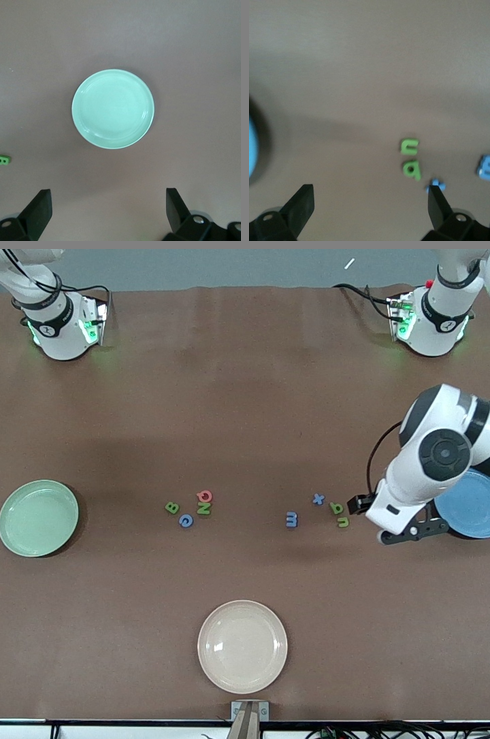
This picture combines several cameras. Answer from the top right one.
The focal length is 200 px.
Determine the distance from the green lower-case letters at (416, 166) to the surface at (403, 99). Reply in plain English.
About 105 mm apart.
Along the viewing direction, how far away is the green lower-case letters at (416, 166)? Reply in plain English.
The green lower-case letters at (416, 166) sits about 293 mm away.
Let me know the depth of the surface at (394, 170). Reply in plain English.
About 306 mm.
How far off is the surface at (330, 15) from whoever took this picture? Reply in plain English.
Roughly 263 mm.
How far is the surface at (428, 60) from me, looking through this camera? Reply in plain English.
Maybe 261 mm.
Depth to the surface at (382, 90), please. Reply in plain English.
Approximately 278 mm.
